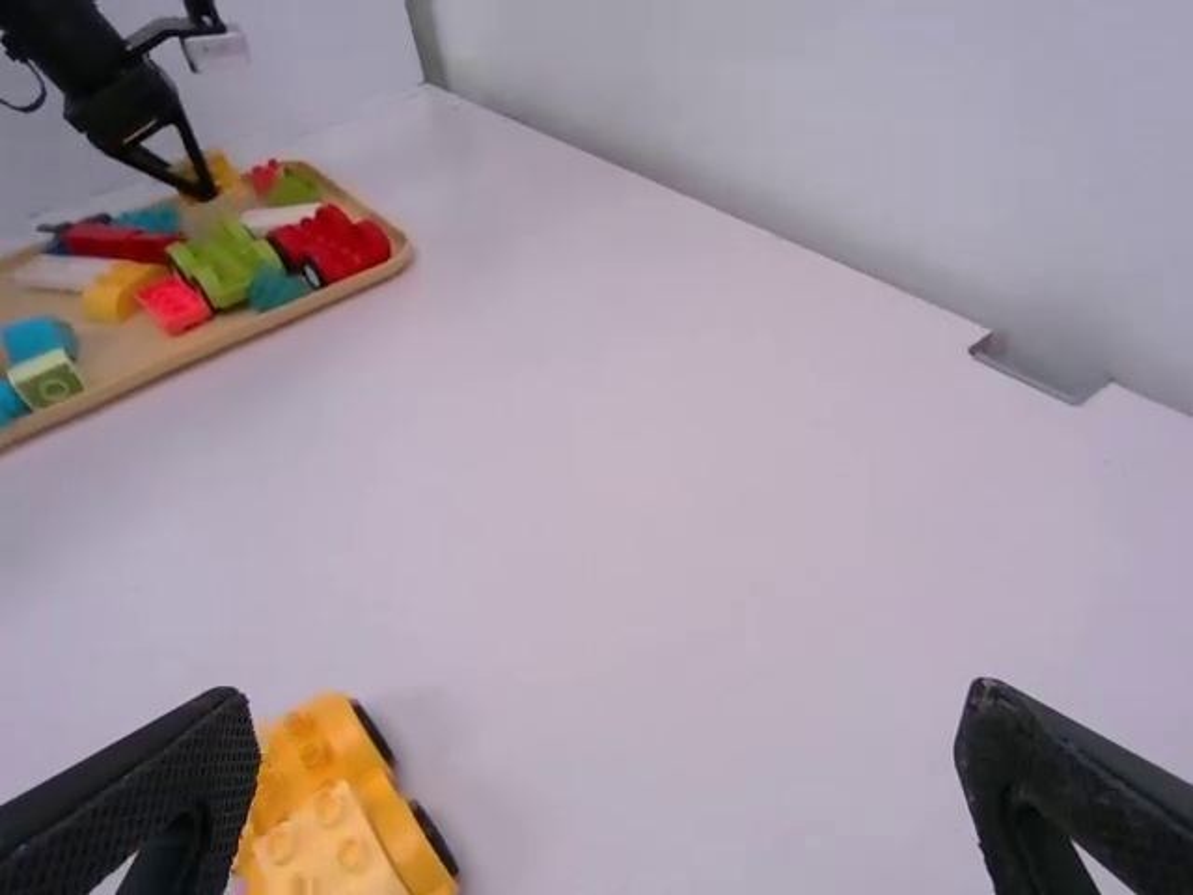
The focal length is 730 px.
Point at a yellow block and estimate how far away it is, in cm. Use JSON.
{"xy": [109, 299], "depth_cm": 52.3}
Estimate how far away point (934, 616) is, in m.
0.294
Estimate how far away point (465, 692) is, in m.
0.291
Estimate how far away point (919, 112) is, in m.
0.417
